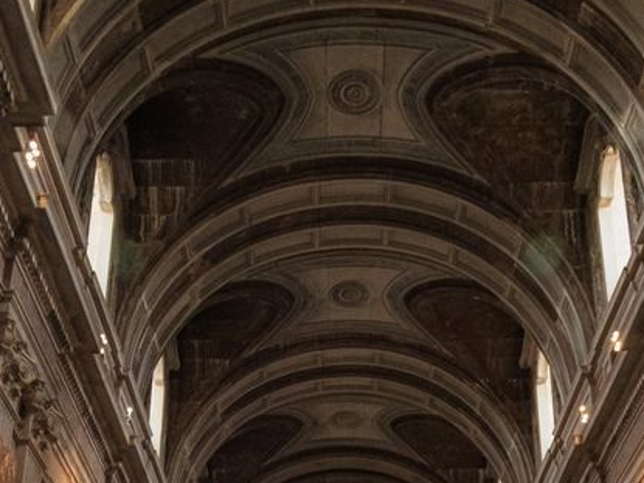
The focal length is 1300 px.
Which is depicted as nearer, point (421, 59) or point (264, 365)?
point (421, 59)

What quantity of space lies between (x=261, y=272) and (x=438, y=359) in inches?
214

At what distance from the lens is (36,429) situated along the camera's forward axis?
15.7 meters

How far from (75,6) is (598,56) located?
22.8 ft

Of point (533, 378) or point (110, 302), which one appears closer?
point (110, 302)

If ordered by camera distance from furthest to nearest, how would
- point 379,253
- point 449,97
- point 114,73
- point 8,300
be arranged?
point 379,253 > point 449,97 > point 114,73 > point 8,300

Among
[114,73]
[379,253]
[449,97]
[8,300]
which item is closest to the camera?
[8,300]

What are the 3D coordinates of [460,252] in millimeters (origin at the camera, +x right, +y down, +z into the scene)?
(2581, 203, 24356)

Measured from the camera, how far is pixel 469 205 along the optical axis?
22715mm

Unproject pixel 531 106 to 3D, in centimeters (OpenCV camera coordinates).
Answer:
(331, -214, 2064)

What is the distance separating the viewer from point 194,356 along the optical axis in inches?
1107

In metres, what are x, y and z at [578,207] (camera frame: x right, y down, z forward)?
(4.28, -0.57, 21.83)

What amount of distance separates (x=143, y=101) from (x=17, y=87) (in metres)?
5.95

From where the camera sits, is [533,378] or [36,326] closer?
[36,326]

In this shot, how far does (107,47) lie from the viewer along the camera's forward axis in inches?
676

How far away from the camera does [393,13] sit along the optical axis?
1893 centimetres

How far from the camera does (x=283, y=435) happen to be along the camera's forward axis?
3386 cm

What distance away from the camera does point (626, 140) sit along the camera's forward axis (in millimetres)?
17918

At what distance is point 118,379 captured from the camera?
20.6 meters

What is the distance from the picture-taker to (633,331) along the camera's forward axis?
17105 millimetres

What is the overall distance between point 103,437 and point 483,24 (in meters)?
8.58

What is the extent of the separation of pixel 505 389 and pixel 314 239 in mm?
5965

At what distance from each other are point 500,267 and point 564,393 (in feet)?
8.29
